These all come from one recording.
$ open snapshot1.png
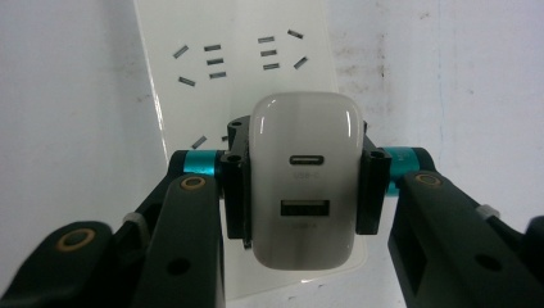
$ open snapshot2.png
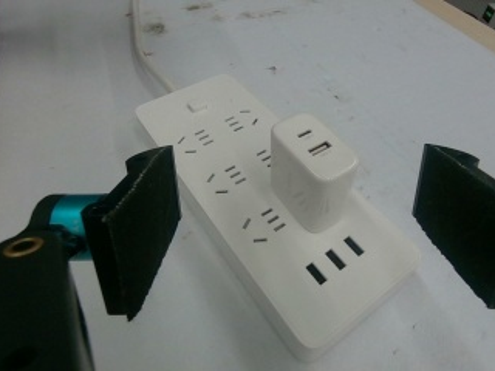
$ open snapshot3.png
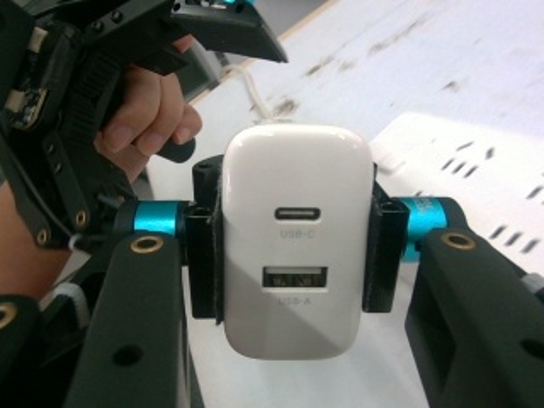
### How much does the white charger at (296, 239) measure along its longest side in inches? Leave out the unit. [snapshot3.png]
2.3

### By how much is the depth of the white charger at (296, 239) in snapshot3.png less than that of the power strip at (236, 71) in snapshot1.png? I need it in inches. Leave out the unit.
1.6

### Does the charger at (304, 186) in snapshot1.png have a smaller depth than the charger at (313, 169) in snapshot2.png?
yes

